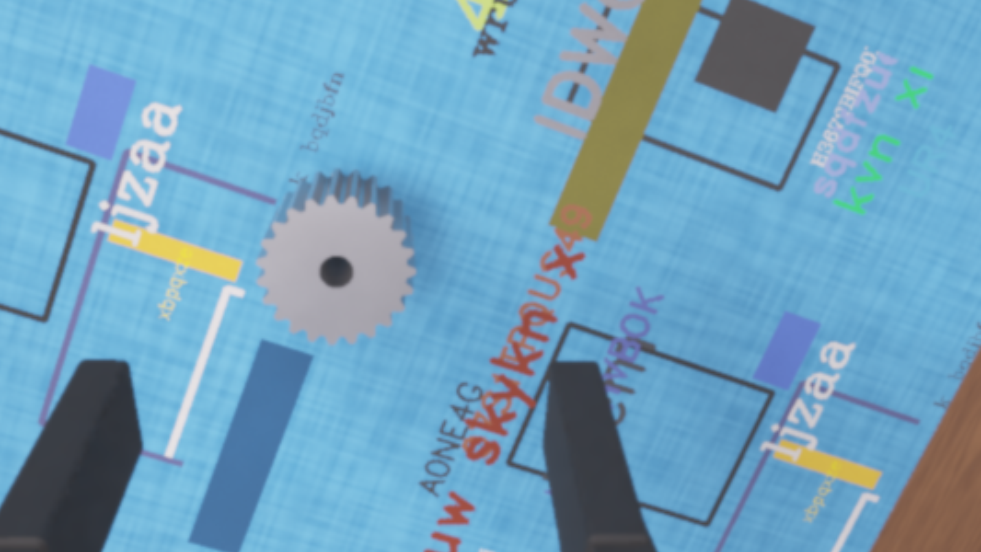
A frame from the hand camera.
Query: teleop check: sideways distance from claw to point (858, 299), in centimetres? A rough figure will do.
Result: 12 cm to the right
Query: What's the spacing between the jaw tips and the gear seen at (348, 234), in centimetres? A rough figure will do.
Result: 5 cm
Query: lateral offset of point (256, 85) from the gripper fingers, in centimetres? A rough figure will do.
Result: 2 cm to the left
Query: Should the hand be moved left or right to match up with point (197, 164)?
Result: left
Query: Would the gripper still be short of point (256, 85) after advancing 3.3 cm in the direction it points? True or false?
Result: true
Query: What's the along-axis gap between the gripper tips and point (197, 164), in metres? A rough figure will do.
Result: 0.07 m
